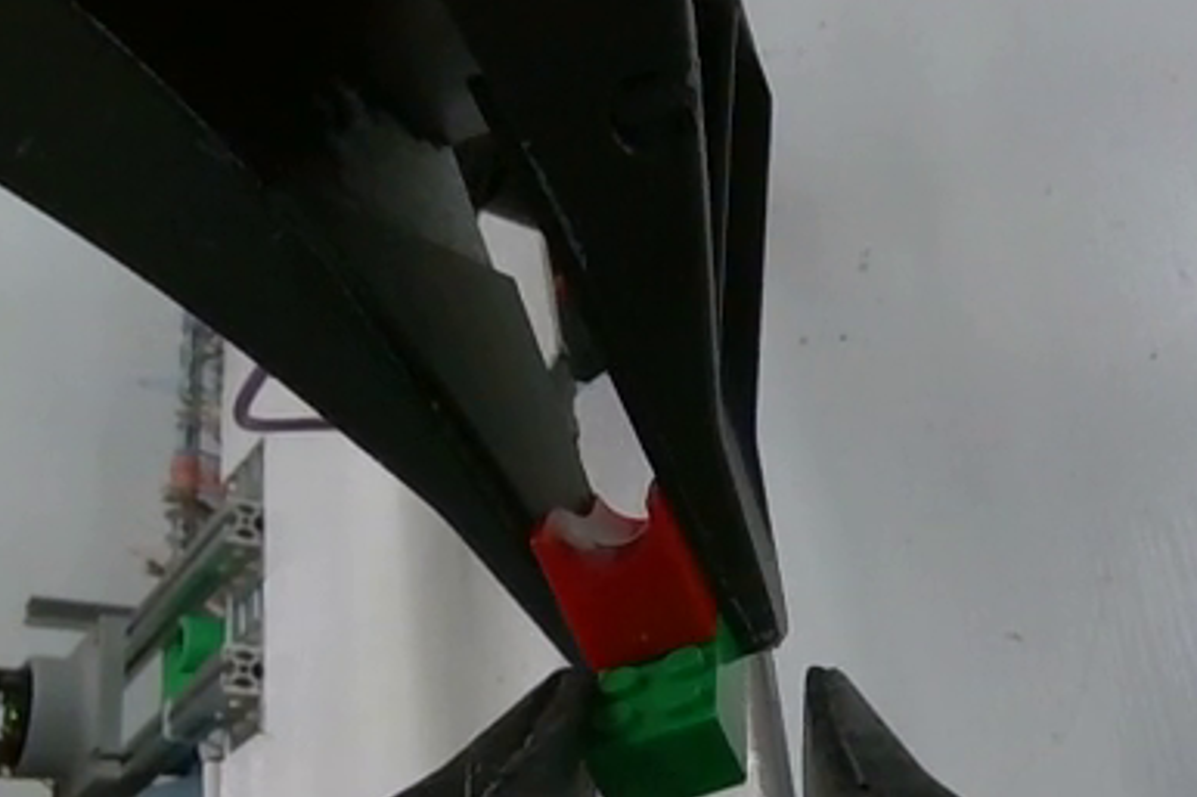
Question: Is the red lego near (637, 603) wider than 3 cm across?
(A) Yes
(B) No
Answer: (B) No

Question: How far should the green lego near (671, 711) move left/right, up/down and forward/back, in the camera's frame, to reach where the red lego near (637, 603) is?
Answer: 0.4 cm to the left; 1.2 cm up; 0.8 cm forward

